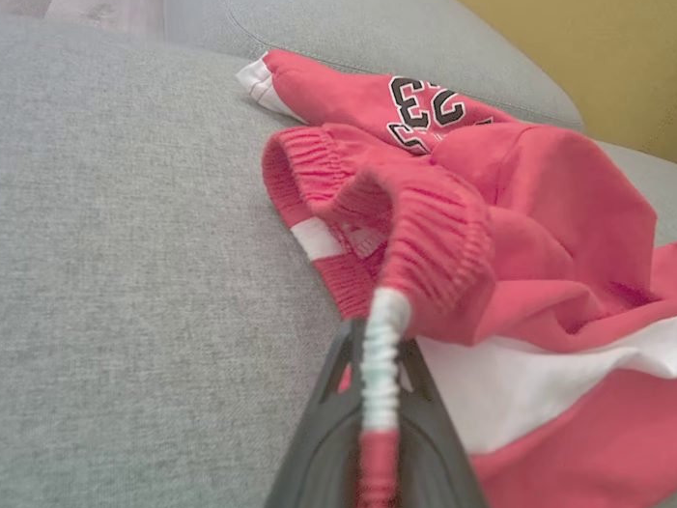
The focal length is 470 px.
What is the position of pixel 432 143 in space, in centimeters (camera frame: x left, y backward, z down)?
(-4.3, -21.8, -5.0)

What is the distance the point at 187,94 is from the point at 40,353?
0.167 m

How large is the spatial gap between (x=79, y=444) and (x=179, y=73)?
0.218 metres

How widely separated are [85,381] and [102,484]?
27 millimetres

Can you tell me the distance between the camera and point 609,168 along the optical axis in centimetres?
18.9

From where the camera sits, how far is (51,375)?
0.120 metres

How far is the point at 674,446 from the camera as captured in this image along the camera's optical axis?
158mm

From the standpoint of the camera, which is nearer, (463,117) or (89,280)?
(89,280)

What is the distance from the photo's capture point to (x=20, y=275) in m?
0.138

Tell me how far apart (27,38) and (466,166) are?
234mm

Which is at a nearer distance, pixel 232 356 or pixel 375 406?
pixel 375 406

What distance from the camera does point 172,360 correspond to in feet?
0.432

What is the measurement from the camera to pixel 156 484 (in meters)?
0.108

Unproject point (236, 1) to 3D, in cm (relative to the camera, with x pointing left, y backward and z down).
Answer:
(11.6, -57.1, -28.8)

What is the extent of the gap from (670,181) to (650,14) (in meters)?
0.399

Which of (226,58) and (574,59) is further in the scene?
(574,59)

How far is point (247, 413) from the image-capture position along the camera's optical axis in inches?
4.98

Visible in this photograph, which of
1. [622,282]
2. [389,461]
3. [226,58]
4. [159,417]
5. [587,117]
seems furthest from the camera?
[587,117]

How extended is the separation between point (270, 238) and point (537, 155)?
10.4cm

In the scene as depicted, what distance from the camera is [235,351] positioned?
0.140m

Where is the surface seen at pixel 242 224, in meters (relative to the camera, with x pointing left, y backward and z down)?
(0.035, -0.182, -0.011)

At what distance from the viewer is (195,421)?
121 mm

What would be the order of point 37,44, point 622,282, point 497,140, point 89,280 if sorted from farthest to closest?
point 37,44, point 622,282, point 497,140, point 89,280
